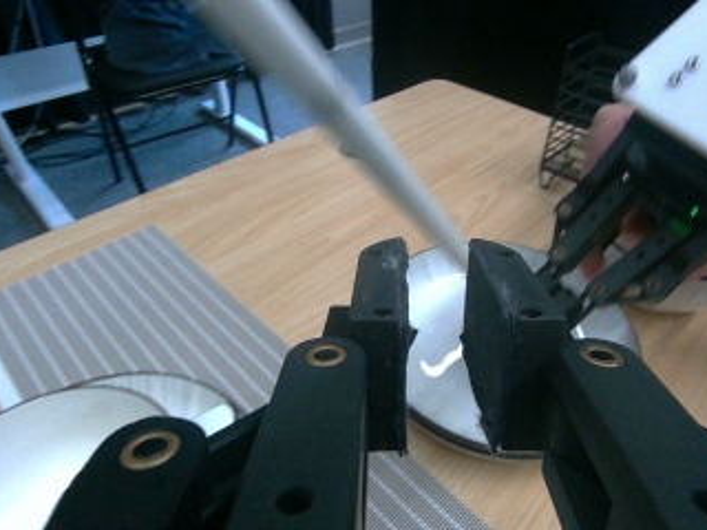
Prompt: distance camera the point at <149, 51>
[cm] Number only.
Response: 128

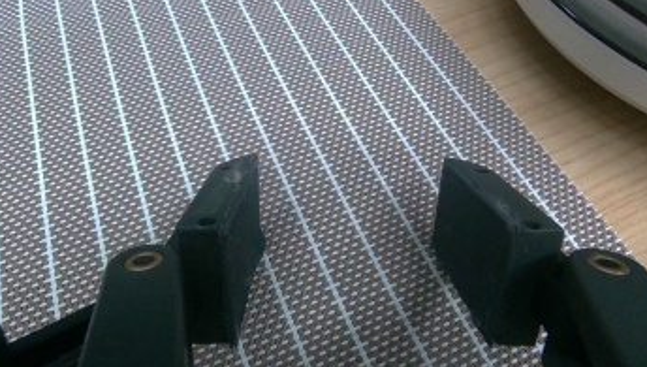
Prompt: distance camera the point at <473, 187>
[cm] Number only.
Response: 8

